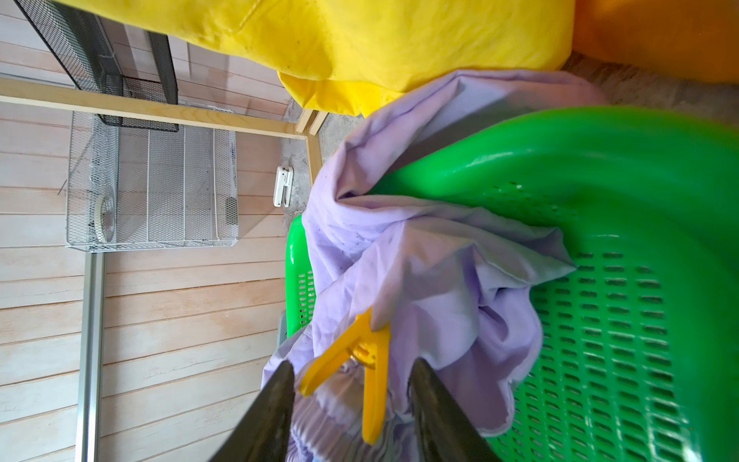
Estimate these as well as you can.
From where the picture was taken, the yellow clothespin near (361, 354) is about 0.11m away.
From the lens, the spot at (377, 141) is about 0.12m away.
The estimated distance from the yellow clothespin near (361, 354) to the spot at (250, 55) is 0.16m.
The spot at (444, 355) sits 0.12m from the camera.
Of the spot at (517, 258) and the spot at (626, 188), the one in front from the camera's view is the spot at (626, 188).
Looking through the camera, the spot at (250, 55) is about 0.15m away.
